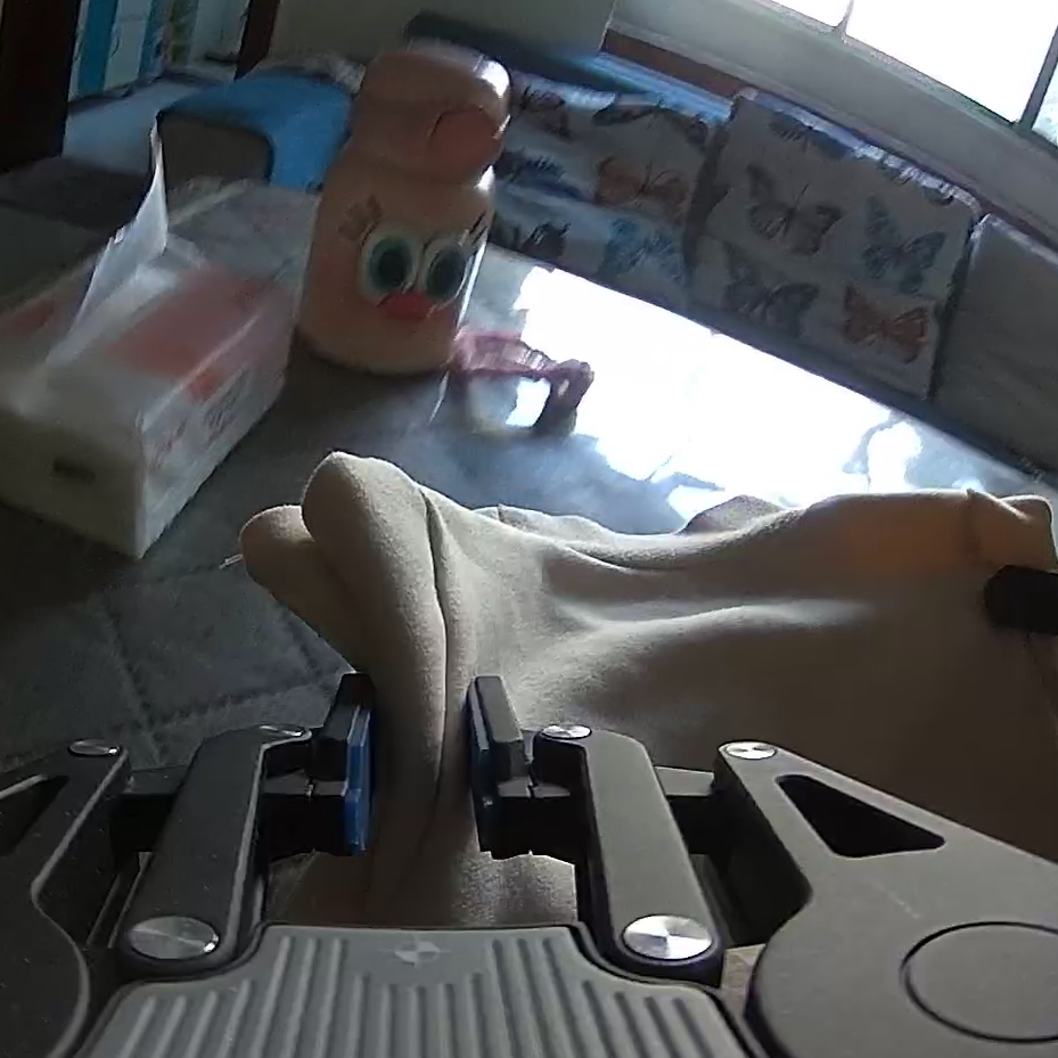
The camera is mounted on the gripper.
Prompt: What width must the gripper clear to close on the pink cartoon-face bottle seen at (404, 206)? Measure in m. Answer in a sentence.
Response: The true width of the pink cartoon-face bottle seen at (404, 206) is 0.077 metres.

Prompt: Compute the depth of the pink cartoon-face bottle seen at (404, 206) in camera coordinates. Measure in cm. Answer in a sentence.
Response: In this image, the depth of the pink cartoon-face bottle seen at (404, 206) is roughly 35.5 centimetres.

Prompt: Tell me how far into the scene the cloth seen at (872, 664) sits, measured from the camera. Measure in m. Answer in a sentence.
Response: The z-distance from the camera to the cloth seen at (872, 664) is 0.209 metres.

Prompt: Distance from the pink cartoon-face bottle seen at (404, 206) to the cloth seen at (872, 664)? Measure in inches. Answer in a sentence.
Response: The pink cartoon-face bottle seen at (404, 206) lies at a distance from the cloth seen at (872, 664) of about 10.3 inches.

